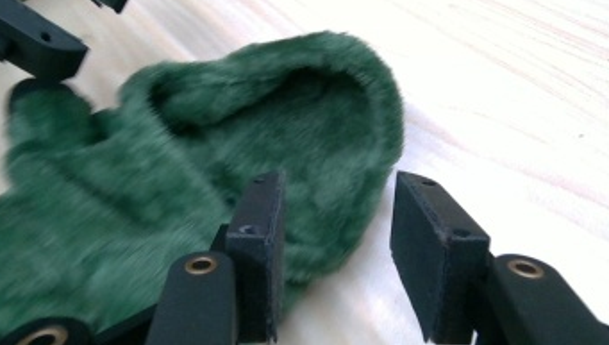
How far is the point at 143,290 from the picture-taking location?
0.124 metres

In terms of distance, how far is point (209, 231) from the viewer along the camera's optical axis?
136 millimetres

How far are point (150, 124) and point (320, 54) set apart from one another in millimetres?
77

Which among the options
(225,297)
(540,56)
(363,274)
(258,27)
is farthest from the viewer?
(258,27)

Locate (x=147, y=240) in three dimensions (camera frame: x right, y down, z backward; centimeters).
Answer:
(-5.8, 2.5, -14.1)

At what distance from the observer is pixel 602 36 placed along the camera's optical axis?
20.9 centimetres

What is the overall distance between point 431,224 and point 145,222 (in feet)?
0.369

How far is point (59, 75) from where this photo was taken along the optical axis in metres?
0.133

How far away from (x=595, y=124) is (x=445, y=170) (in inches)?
3.00

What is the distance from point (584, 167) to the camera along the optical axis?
0.581 feet

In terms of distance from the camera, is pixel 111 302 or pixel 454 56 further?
pixel 454 56

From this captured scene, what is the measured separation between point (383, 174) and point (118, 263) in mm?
106

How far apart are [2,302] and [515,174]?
0.709 feet

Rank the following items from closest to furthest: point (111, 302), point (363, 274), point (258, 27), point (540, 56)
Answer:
1. point (111, 302)
2. point (363, 274)
3. point (540, 56)
4. point (258, 27)

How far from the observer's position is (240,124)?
7.28 inches

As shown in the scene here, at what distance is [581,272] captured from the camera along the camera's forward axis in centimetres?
15.7

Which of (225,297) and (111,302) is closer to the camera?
(225,297)

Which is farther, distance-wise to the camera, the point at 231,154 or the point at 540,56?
the point at 540,56

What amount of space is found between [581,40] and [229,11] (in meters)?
0.205

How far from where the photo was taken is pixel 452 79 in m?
0.207

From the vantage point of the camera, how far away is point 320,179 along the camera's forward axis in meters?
0.173

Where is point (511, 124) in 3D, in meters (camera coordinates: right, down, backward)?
(0.102, -0.024, -0.191)

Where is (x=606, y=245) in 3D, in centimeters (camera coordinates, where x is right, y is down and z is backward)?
(12.5, 3.0, -16.1)
